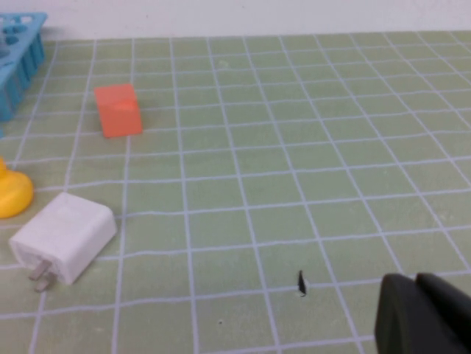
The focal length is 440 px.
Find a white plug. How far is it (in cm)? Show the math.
Position in the image: (57, 243)
Opposite edges: (32, 268), (102, 205)
Apparent span = sqrt((102 - 32)**2 + (268 - 205)**2) = 94 px
Actual span ~ 6.3 cm
Distance from the camera = focal length * actual span / apparent span = 440 * 6.3 / 94 = 29.5 cm
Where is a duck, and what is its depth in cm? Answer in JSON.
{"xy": [17, 189], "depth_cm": 34.8}
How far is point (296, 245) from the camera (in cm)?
33.5
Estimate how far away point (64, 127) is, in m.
0.452
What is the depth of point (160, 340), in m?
0.274
